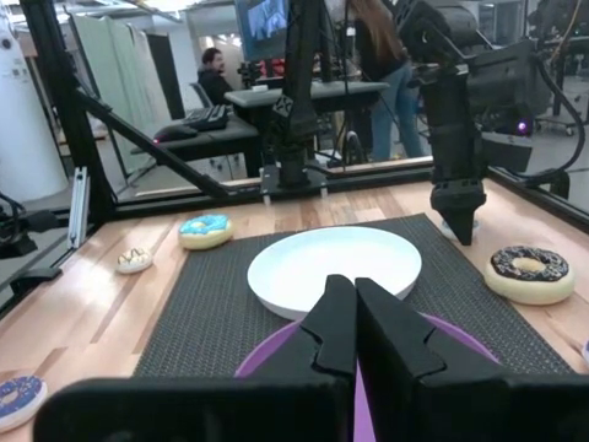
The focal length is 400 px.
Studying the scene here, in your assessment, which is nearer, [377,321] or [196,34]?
[377,321]

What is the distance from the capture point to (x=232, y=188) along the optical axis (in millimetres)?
799

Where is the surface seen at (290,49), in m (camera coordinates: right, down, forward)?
(-0.006, -0.274, 0.639)

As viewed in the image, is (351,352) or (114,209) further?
(114,209)

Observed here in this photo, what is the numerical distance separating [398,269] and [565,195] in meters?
0.38

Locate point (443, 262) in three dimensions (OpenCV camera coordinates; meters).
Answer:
(0.179, 0.049, 0.468)

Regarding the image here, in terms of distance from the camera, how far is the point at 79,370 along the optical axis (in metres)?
0.38

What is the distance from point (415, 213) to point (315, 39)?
317 mm

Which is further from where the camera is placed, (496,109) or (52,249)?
(52,249)

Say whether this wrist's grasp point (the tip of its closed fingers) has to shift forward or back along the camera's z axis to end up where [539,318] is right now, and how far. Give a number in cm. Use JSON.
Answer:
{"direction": "forward", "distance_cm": 24.2}

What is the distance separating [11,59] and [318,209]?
376.4 centimetres

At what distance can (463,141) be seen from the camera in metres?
0.46

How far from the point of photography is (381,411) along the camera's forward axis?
78 mm

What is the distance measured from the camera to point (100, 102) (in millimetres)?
692

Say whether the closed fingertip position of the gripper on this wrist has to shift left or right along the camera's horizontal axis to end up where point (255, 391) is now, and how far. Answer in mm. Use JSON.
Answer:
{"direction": "left", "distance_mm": 20}

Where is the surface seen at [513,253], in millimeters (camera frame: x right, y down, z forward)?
(235, 35, 411)

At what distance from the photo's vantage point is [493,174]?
71.1 cm

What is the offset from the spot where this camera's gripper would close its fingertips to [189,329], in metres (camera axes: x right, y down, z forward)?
(-0.123, 0.092, 0.304)

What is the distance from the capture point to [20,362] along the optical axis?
400mm

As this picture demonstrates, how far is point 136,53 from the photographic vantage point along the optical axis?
12.341 ft

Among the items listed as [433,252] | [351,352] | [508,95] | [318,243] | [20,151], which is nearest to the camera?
[351,352]

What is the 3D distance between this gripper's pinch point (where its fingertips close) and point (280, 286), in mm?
352

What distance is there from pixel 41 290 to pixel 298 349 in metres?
0.58

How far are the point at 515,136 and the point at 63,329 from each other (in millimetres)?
558

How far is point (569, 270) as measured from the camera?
367 mm

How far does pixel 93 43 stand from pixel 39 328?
11.938 feet

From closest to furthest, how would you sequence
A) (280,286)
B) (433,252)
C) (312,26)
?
(280,286) → (433,252) → (312,26)
